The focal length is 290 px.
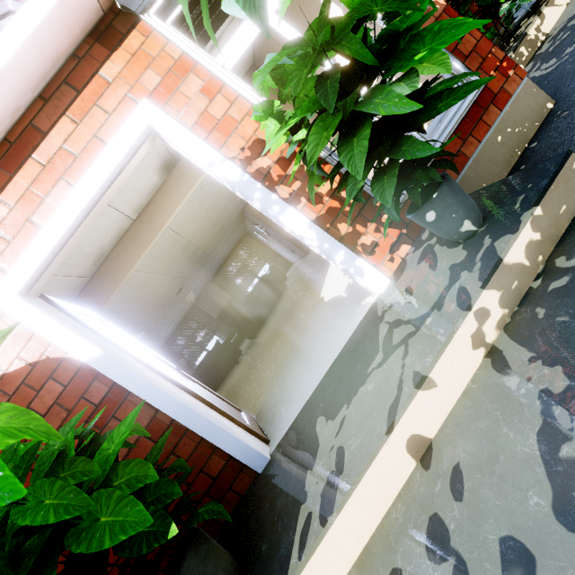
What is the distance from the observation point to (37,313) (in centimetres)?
196

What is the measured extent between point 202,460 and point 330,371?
114 cm

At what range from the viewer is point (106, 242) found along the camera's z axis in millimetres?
3785

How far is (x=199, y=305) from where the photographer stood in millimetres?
13695

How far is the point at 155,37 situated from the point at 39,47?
2.40 ft

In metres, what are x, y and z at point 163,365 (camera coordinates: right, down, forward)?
(-1.24, 0.77, 2.87)

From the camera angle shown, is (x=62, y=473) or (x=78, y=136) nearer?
(x=62, y=473)

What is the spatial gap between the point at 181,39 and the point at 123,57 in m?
0.44

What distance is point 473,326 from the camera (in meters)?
1.29

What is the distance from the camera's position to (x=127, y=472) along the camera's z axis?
118 cm

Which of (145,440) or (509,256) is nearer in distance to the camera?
(509,256)

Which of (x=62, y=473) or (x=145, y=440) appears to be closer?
(x=62, y=473)

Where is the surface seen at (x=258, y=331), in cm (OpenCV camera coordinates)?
(-81, 121, 799)

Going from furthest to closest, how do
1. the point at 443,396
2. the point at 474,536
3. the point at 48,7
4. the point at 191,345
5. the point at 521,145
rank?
the point at 191,345, the point at 521,145, the point at 48,7, the point at 443,396, the point at 474,536

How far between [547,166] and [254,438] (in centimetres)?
250

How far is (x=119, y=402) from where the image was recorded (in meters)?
2.05

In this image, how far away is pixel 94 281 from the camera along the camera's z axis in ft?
13.1

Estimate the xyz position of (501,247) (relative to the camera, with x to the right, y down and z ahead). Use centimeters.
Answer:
(99, -19, 133)

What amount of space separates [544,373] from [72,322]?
107 inches

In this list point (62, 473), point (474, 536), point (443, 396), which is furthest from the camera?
point (443, 396)

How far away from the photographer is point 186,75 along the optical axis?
2.11 m

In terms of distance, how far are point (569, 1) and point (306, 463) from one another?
625 centimetres

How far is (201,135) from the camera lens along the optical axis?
2.12 m
